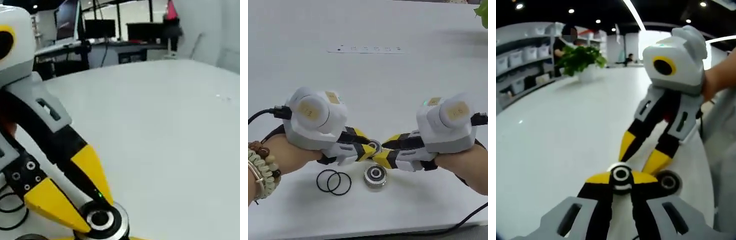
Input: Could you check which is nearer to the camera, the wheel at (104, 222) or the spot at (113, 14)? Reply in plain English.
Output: Comparing the wheel at (104, 222) with the spot at (113, 14), the nearer to the camera is the wheel at (104, 222).
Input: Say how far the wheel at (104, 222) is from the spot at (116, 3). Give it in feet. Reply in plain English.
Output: Going straight from the wheel at (104, 222) to the spot at (116, 3) covers 14.3 ft.
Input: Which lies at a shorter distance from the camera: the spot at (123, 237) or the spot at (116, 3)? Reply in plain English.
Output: In the comparison between the spot at (123, 237) and the spot at (116, 3), the closer to the camera is the spot at (123, 237).
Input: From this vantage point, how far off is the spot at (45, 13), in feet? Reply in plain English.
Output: Looking through the camera, the spot at (45, 13) is about 13.5 ft away.
